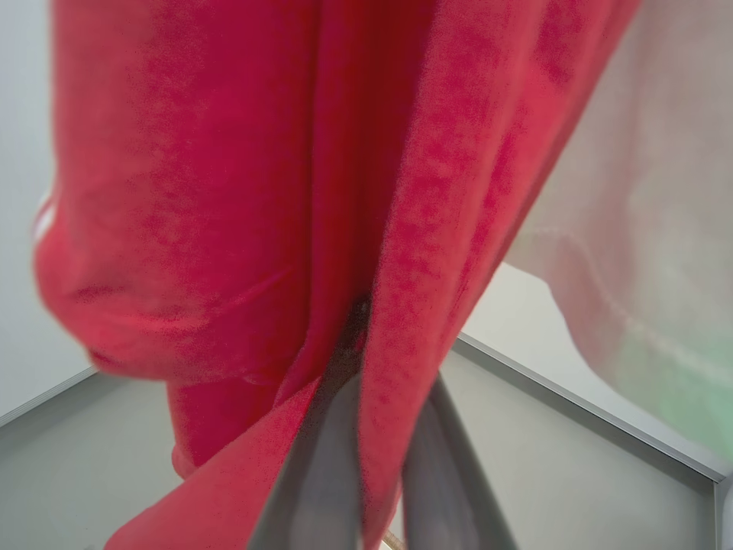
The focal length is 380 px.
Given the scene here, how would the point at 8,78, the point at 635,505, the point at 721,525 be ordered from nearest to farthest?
the point at 8,78 → the point at 721,525 → the point at 635,505

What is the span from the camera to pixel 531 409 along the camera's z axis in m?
0.743

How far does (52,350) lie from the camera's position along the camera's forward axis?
56.3cm

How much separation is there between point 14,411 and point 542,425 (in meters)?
0.916

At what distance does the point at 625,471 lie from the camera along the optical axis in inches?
25.95

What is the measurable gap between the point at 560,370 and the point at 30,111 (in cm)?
85.6

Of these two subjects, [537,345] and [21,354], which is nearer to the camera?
[21,354]

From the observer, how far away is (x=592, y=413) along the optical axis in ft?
2.195

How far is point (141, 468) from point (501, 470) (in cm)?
58.1

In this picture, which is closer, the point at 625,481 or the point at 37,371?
the point at 37,371

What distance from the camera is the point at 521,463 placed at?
652 mm

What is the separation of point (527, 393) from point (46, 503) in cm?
82.2

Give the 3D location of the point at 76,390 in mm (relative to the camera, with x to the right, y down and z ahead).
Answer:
(-520, 208, 662)

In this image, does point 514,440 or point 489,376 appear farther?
point 489,376

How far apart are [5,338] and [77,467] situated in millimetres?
222

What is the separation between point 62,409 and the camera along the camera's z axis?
629 mm

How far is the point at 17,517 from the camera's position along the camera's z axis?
0.494 meters

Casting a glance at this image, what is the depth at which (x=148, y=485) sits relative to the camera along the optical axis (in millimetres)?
552

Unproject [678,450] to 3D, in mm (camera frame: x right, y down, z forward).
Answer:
(516, 290, 600)

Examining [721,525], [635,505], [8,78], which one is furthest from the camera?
[635,505]

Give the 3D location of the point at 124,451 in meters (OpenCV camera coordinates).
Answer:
(-0.385, 0.280, 0.588)

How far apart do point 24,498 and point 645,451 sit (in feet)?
3.252

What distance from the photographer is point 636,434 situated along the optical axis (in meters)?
0.631
